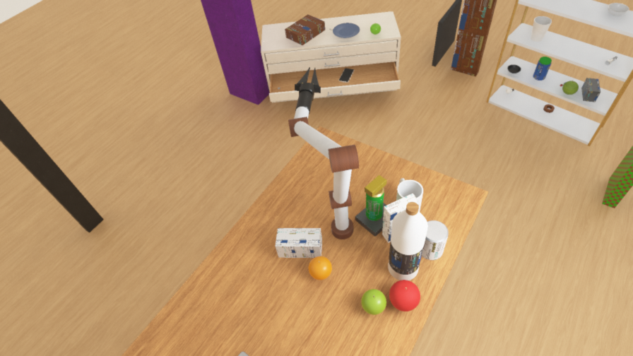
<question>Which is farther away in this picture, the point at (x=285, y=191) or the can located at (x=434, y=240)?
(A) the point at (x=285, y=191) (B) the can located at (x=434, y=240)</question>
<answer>A</answer>
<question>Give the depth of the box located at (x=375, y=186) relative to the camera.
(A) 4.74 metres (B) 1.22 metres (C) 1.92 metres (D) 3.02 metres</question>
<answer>B</answer>
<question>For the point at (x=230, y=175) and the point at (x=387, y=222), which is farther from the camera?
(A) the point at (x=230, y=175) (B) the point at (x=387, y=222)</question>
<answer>A</answer>
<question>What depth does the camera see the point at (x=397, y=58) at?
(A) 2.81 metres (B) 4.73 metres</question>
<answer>A</answer>
